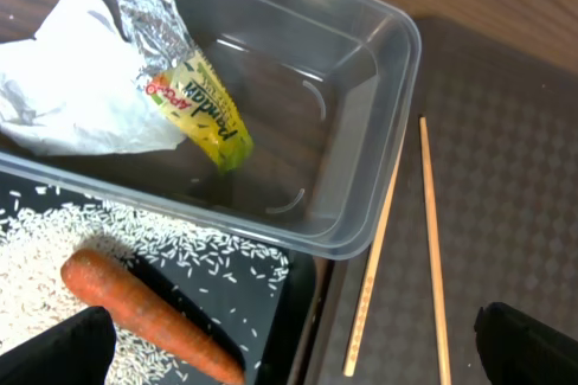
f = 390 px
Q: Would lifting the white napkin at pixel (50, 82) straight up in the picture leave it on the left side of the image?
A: yes
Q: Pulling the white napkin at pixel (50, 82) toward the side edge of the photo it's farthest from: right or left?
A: right
